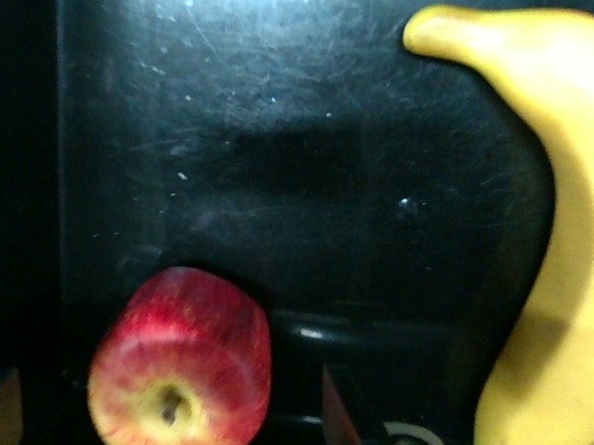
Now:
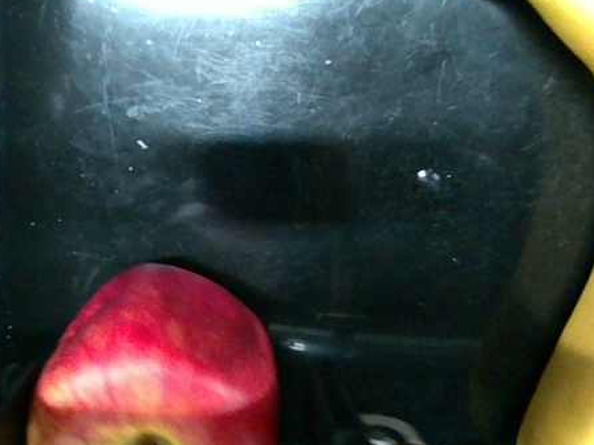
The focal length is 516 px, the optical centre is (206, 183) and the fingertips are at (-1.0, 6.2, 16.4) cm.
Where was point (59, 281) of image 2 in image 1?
[114, 279]
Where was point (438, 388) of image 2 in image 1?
[419, 367]
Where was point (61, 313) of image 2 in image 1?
[115, 304]
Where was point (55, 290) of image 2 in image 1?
[110, 286]
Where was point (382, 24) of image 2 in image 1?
[371, 86]
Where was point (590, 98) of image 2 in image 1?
[534, 146]
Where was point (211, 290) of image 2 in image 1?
[221, 286]
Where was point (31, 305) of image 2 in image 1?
[91, 297]
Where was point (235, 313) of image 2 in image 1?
[238, 302]
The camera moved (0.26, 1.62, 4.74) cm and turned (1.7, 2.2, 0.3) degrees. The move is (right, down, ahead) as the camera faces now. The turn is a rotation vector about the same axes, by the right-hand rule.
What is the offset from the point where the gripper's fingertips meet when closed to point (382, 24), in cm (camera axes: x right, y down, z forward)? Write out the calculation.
In image 1: (371, 86)
Lens distortion: small
Corrected for the turn = (371, 86) rotated by (-1.7, -2.2, -0.3) degrees = (348, 102)
Disparity in y = 102 − 24 = 78 px
Pixels from centre = 102 − 183 = -81 px
Depth = (focal length × move down − pixels from centre × move ahead) / disparity = (516 × 1.62 − (-81) × 4.74) / 78 = (835.92 − (-383.94)) / 78 = 1219.86 / 78 = 15.6 cm
Right of the camera = (x − centre x) × depth / focal length = (382 − 206) × 15.6 / 516 = 5.3 cm
Down from the camera = (y − centre y) × depth / focal length = (24 − 183) × 15.6 / 516 = -4.8 cm
Offset = (right, down, depth) − fingertips = (5.3, -4.8, 15.6) − (-1.0, 6.2, 16.4) = (6.3, -11.0, -0.8) cm
Between the fingers? no
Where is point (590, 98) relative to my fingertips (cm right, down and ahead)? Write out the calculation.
In image 1: (534, 146)
Lens distortion: small
Corrected for the turn = (534, 146) rotated by (-1.7, -2.2, -0.3) degrees = (506, 160)
Disparity in x = 506 − 590 = -84 px
Pixels from centre = 506 − 206 = 300 px
Depth = (focal length × move right − pixels from centre × move ahead) / disparity = (516 × 0.26 − 300 × 4.74) / (-84) = (134.16 − 1422) / (-84) = -1287.84 / (-84) = 15.3 cm
Right of the camera ≈ 11.5 cm
Down from the camera ≈ -2.6 cm
Offset = (right, down, depth) − fingertips = (11.5, -2.6, 15.3) − (-1.0, 6.2, 16.4) = (12.5, -8.8, -1.1) cm
Between the fingers? no
